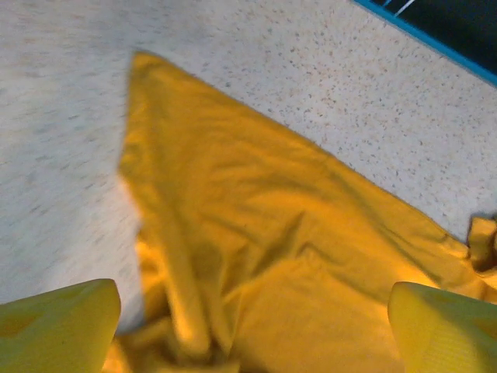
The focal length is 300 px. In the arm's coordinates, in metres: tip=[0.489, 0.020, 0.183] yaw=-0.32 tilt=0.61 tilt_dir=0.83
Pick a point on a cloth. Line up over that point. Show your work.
Cloth: at (273, 252)
Where the gripper would land: (199, 242)
Gap right in the image ≈ 0.066 m
Gap up in the image ≈ -0.011 m
Image right, in the arm's axes = (cos(yaw), sin(yaw)) = (cos(-0.32), sin(-0.32)) = (0.949, -0.315)
Image up, in the arm's axes = (-sin(yaw), cos(yaw)) = (0.315, 0.949)
Move = gap right × image right + gap up × image up = 0.066 × (0.949, -0.315) + (-0.011) × (0.315, 0.949) = (0.059, -0.031) m
Target = tip + move = (0.489, 0.020) + (0.059, -0.031) = (0.548, -0.011) m
Distance to move = √(0.059² + (-0.031)²) = 0.067 m
Lined up before moving (within 0.02 m)? 0.067 ≥ 0.02, so no
